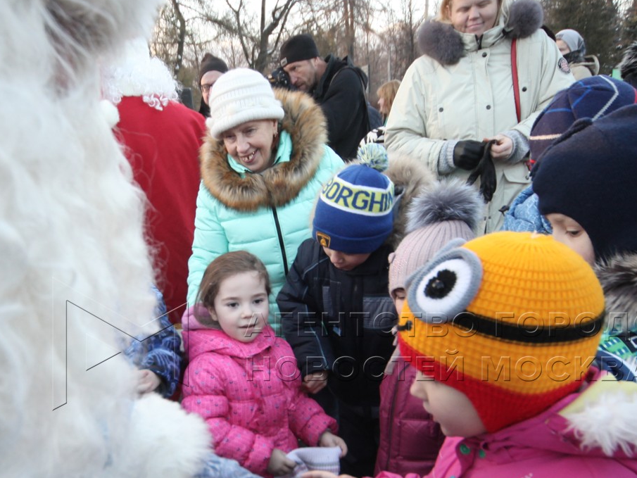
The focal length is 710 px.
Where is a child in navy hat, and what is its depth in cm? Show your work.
Location: (346, 300)
Edges: (343, 469), (362, 148)
Size in the image = √((362 − 343)² + (469 − 148)²) = 322 px
Real size ≈ 68.4 cm
Depth = focal length × real size / size in the image = 710 × 68.4 / 322 = 150.8 cm
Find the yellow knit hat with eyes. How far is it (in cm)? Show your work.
Location: (504, 323)
Edges: (398, 327), (603, 318)
Size in the image = √((603 − 398)² + (327 − 318)²) = 205 px
Real size ≈ 23.8 cm
Depth = focal length × real size / size in the image = 710 × 23.8 / 205 = 82.4 cm
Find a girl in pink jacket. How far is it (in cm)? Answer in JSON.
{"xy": [248, 374], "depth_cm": 134.6}
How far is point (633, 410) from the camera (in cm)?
76.7
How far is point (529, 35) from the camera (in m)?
1.86
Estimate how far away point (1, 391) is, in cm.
56.8
